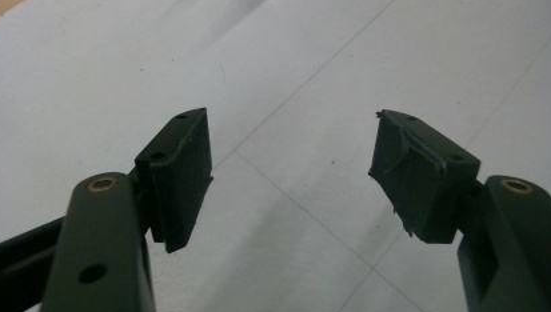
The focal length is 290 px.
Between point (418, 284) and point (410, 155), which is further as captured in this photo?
point (418, 284)

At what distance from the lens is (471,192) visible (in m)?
0.078

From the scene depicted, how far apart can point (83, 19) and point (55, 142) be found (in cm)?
13.1

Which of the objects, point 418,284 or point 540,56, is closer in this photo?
point 418,284

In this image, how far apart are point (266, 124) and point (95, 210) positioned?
11.5cm

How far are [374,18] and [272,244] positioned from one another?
6.36 inches

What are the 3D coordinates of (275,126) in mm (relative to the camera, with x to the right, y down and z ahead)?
(0, -18, 171)

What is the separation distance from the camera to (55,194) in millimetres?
172

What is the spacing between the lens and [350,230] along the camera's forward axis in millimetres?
136

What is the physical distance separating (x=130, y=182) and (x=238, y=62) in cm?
14.3

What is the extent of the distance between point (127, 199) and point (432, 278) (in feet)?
0.400

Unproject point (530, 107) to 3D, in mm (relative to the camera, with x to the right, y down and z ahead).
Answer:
(130, -25, 147)

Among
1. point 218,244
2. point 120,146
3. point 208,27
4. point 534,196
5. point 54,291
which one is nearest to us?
point 54,291

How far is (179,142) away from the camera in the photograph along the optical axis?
87 millimetres

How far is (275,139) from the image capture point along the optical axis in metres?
0.166

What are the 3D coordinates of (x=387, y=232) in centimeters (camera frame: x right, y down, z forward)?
(5.1, 3.5, 13.3)

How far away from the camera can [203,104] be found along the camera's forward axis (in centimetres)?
18.7

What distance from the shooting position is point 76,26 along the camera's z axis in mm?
252

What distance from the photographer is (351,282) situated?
12.6cm

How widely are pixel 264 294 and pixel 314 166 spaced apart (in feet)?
0.220

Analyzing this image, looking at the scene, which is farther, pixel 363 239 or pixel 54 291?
pixel 363 239

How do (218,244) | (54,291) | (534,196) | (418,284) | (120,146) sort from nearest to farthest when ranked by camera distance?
(54,291) → (534,196) → (418,284) → (218,244) → (120,146)

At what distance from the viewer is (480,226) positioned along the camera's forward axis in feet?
0.233
